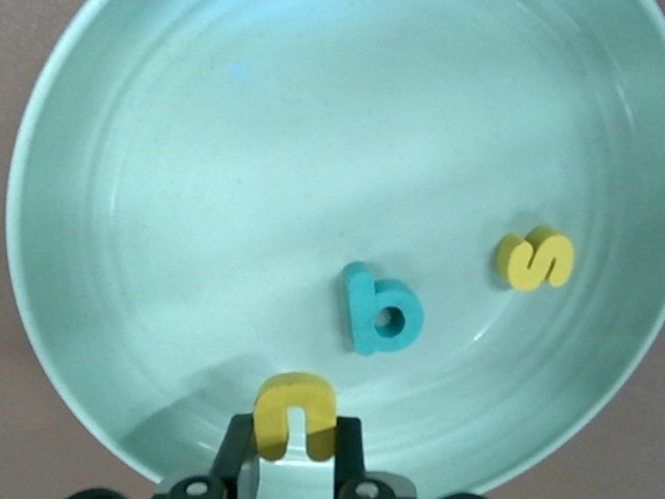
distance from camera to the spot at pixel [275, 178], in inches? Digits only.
6.5

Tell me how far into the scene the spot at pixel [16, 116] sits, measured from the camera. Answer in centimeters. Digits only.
15.3

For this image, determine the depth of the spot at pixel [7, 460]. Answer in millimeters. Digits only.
195

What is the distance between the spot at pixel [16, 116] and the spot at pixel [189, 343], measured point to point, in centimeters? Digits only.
8.5

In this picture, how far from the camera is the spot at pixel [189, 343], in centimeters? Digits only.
18.0

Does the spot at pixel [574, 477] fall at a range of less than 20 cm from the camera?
No

